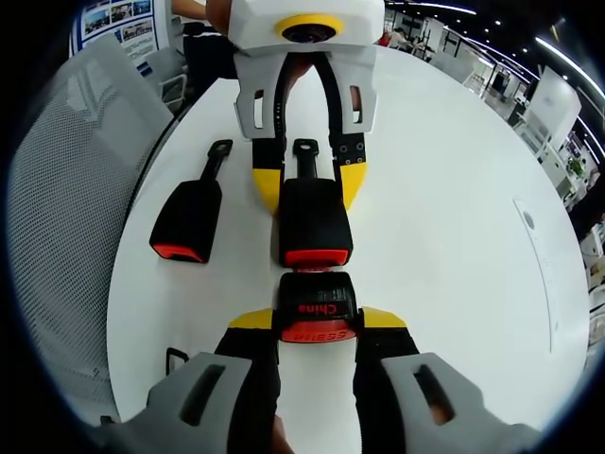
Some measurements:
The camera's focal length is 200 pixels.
Along the viewing direction, how far away is pixel (436, 99)? 364 mm
Can you tell how far pixel (259, 218) is from the camera? 171 mm
Distance of pixel (367, 246) from the lens? 165 mm
What's the distance from my viewpoint to pixel (164, 301)? 124 mm
What's the range from the camera to pixel (423, 237)? 175 mm
